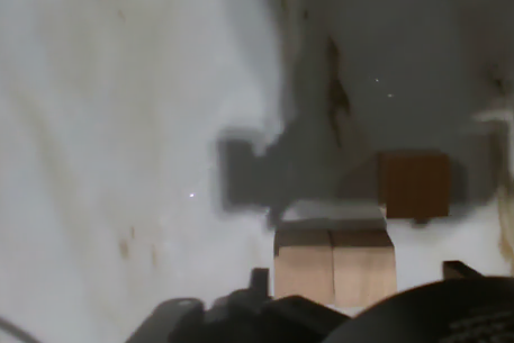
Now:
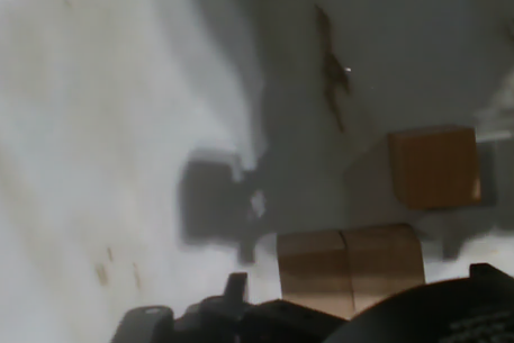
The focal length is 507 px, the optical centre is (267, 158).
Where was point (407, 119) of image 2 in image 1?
[396, 141]
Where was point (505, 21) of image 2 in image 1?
[488, 66]
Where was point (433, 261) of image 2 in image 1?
[404, 263]
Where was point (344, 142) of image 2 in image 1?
[341, 156]
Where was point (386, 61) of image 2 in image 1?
[383, 90]
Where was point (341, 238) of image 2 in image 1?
[329, 237]
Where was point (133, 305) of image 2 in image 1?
[148, 277]
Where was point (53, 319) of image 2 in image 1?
[79, 283]
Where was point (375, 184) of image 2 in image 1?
[363, 194]
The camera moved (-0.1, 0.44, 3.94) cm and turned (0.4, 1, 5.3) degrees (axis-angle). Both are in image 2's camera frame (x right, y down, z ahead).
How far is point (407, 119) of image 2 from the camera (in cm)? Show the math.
Match in image 1: (396, 141)
Lens distortion: small
Without the rotation = (396, 141) rotated by (-0.4, -1, -5.3) degrees = (385, 133)
Disparity in x = 385 − 407 = -22 px
Pixels from centre = 385 − 267 = 118 px
Depth = (focal length × move right − pixels from centre × move ahead) ÷ disparity = (507 × (-0.1) − 118 × 3.94) ÷ (-22) = (-50.7 − 464.92) ÷ (-22) = -515.62 ÷ (-22) = 23.4 cm
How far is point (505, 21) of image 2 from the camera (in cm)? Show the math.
Match in image 1: (488, 66)
Lens distortion: small
Without the rotation = (488, 66) rotated by (-0.4, -1, -5.3) degrees = (468, 51)
Disparity in x = 468 − 505 = -37 px
Pixels from centre = 468 − 267 = 201 px
Depth = (focal length × move right − pixels from centre × move ahead) ÷ disparity = (507 × (-0.1) − 201 × 3.94) ÷ (-37) = (-50.7 − 791.94) ÷ (-37) = -842.64 ÷ (-37) = 22.8 cm
